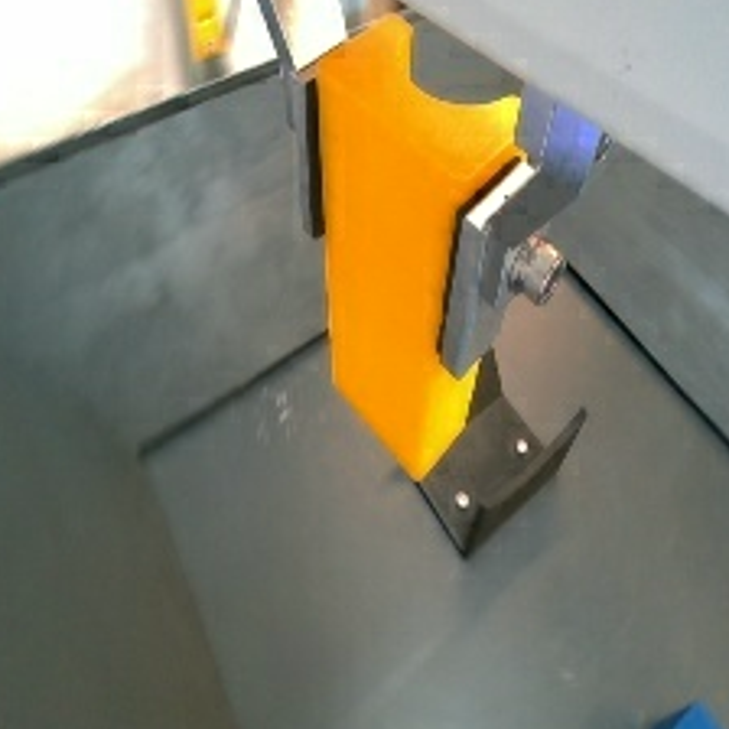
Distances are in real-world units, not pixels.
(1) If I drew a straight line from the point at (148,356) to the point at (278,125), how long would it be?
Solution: 215 mm.
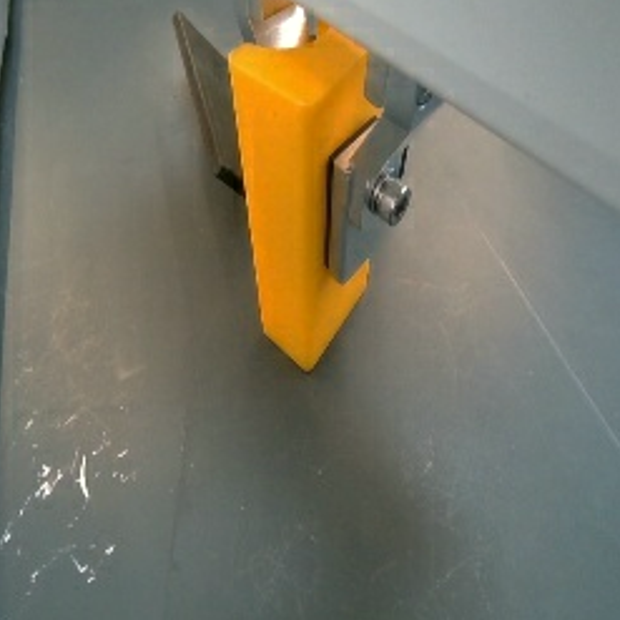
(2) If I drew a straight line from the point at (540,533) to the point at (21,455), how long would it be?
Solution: 209 mm.
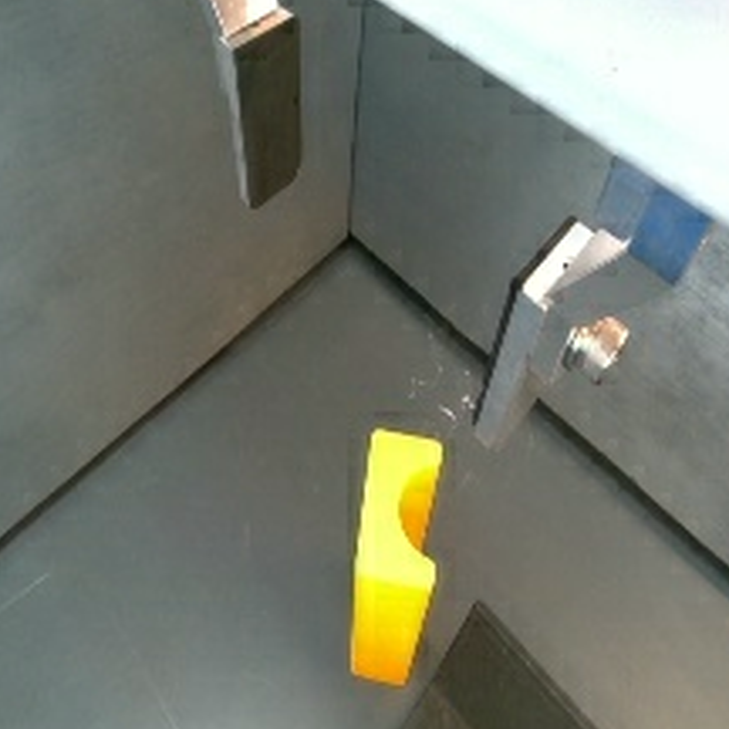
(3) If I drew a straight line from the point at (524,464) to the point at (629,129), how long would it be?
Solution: 281 mm.
